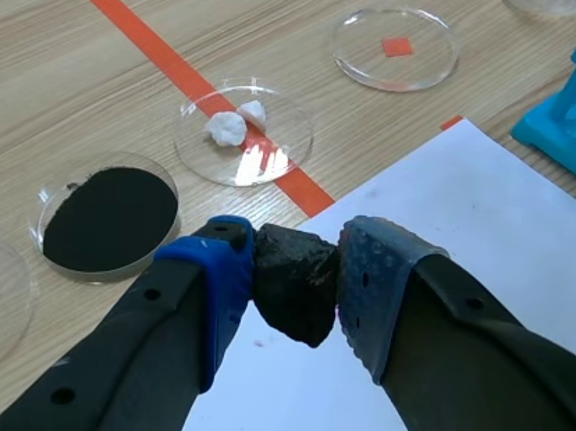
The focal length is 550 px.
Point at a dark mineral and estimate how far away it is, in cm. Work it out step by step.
Location: (295, 264)
Edge pixels: (253, 282), (335, 289)
Size in pixels = sqrt((335 - 253)^2 + (289 - 282)^2) = 82 px
Actual size ≈ 2.2 cm
Distance from the camera = focal length * actual size / size in pixels = 550 * 2.2 / 82 = 14.8 cm
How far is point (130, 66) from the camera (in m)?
0.407
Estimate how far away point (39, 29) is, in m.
0.436
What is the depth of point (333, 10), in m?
0.435
